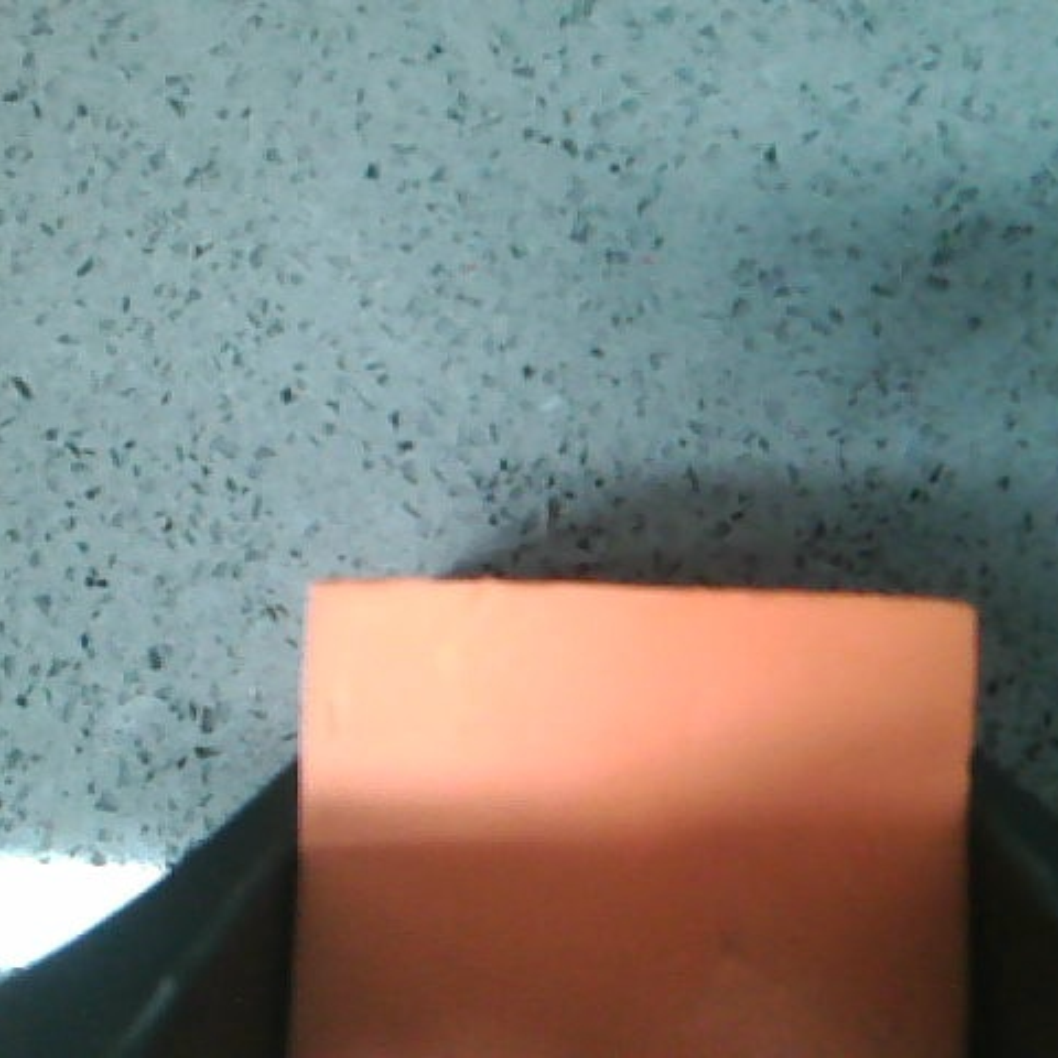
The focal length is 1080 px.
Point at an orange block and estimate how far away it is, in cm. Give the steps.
Location: (616, 821)
Edge pixels: (301, 817), (964, 833)
Size in pixels = sqrt((964 - 301)^2 + (833 - 817)^2) = 663 px
True size ≈ 5.6 cm
Depth = focal length * true size / size in pixels = 1080 * 5.6 / 663 = 9.1 cm
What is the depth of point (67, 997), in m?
0.067
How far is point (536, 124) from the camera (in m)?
0.167
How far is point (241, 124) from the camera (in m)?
0.165
